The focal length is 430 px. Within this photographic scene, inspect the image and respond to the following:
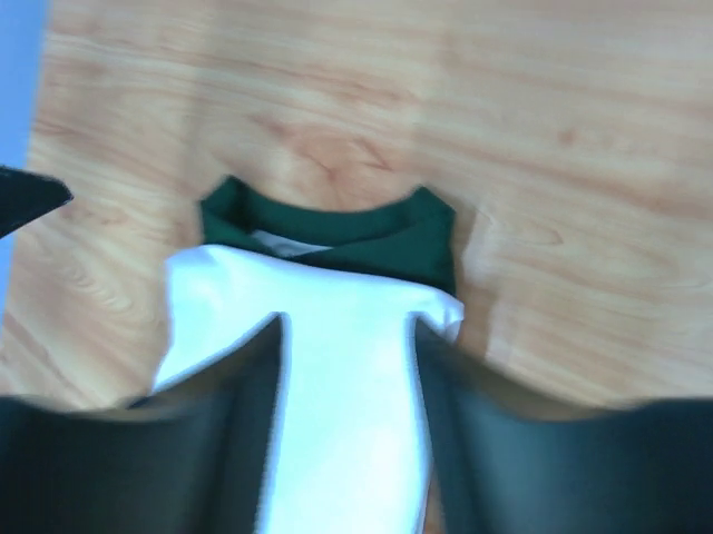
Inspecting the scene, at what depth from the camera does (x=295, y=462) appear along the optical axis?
25.5 cm

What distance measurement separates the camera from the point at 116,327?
420 mm

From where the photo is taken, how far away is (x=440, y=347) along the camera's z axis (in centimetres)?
10.7

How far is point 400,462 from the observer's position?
0.746ft

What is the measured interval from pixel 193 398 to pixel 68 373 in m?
0.492

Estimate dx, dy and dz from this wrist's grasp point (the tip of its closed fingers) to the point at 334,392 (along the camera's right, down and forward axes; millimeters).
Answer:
(-9, 52, 97)

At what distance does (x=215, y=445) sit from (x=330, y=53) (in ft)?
0.936

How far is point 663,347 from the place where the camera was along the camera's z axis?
0.663 feet

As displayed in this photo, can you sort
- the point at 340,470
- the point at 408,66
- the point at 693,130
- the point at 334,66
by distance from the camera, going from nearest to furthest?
the point at 693,130
the point at 340,470
the point at 408,66
the point at 334,66

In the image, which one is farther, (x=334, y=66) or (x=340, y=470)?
(x=334, y=66)

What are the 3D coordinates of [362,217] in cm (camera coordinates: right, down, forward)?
(0.7, -3.1, 27.8)

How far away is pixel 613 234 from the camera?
0.211 m

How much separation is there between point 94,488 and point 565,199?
0.233m

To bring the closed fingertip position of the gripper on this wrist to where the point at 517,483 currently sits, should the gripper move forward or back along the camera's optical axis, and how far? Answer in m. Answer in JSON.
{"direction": "back", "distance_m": 0.095}

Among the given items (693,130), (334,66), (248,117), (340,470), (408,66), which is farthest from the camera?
(248,117)

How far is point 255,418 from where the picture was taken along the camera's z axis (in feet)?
0.286

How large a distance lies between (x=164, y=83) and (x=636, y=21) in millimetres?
351

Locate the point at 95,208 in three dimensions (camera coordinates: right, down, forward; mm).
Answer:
(-261, -58, 435)

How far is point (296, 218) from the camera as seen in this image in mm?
305

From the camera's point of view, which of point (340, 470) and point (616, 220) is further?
point (340, 470)

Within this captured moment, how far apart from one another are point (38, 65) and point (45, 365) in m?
0.345

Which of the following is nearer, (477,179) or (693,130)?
(693,130)

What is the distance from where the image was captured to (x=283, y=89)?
12.28 inches

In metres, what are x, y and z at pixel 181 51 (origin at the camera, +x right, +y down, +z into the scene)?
(-0.146, -0.183, 0.366)

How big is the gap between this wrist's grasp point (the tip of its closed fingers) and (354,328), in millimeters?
96

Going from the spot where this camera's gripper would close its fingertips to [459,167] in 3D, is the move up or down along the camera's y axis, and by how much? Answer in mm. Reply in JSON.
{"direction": "up", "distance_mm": 77}

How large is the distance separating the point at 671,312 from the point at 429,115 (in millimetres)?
163
